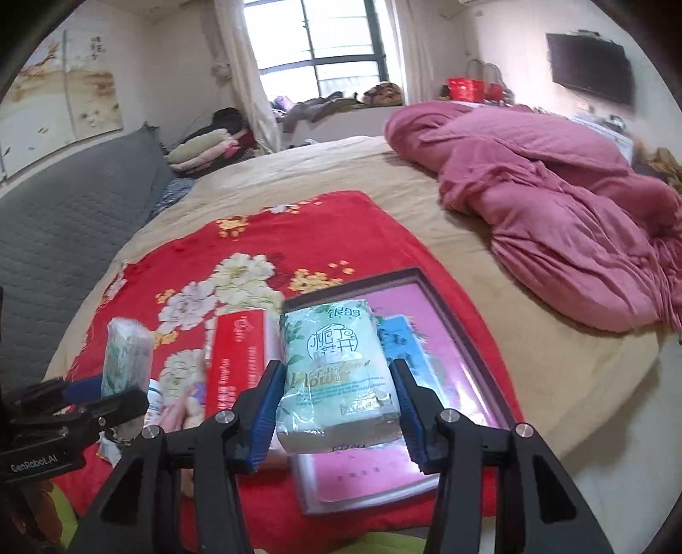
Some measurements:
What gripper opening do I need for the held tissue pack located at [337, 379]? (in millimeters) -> roughly 45 mm
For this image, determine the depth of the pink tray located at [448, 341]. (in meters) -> roughly 0.324 m
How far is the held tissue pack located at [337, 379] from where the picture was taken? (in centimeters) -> roughly 10.5 cm
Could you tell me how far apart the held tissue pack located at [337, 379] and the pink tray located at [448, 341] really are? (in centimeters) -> roughly 26.4 cm
